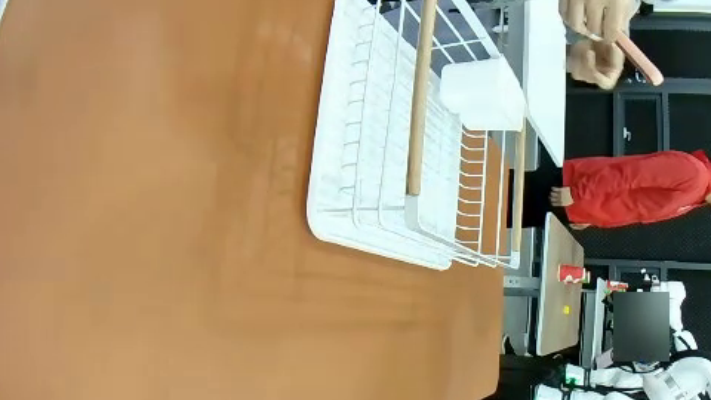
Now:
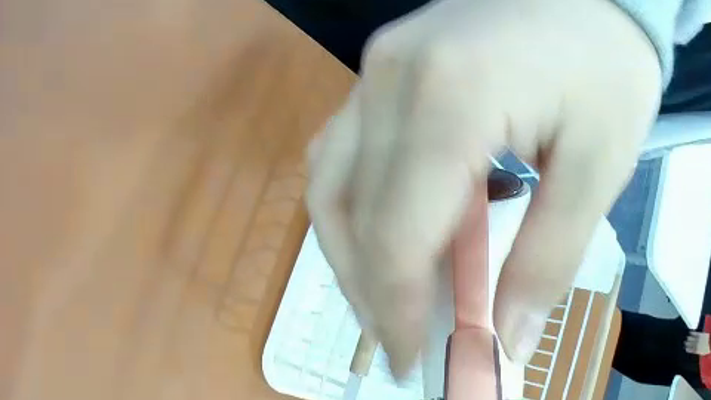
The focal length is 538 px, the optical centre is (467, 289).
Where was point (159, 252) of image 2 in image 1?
[227, 137]
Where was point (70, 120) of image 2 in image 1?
[149, 33]
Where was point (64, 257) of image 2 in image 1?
[161, 151]
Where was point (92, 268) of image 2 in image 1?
[184, 158]
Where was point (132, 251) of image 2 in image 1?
[209, 139]
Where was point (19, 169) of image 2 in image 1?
[116, 80]
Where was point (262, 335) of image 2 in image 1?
[300, 196]
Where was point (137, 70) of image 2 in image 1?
out of view
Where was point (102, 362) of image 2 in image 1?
[201, 239]
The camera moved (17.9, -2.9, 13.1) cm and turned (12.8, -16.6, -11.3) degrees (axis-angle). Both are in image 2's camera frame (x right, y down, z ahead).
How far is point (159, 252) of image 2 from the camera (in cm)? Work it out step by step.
Match in image 1: (227, 137)
Lens distortion: too large to triangulate
Depth by eye ≈ 36.8 cm
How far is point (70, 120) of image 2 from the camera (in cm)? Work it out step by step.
Match in image 1: (149, 33)
Lens distortion: too large to triangulate
Depth by eye ≈ 29.3 cm
